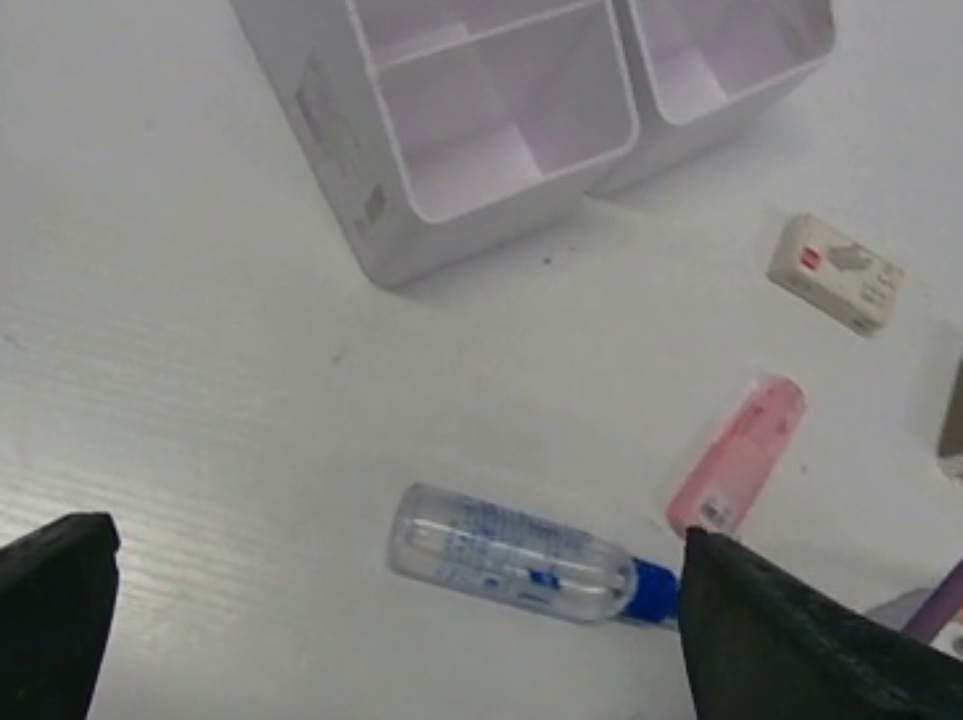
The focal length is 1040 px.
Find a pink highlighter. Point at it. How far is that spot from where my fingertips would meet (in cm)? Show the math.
Where the fingertips would meet: pixel (390, 544), depth: about 14.9 cm
Pink highlighter: pixel (745, 452), depth: about 42.6 cm
Forward = object depth - fingertip depth = 42.6 - 14.9 = 27.7 cm
Right of the fingertips: about 13.4 cm
Down from the fingertips: about -0.7 cm
Distance = sqrt(forward^2 + right^2 + down^2) = sqrt(27.7^2 + 13.4^2 + (-0.7)^2) = 30.8 cm
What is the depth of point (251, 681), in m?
0.36
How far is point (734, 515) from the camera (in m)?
0.42
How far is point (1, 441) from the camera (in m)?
0.36
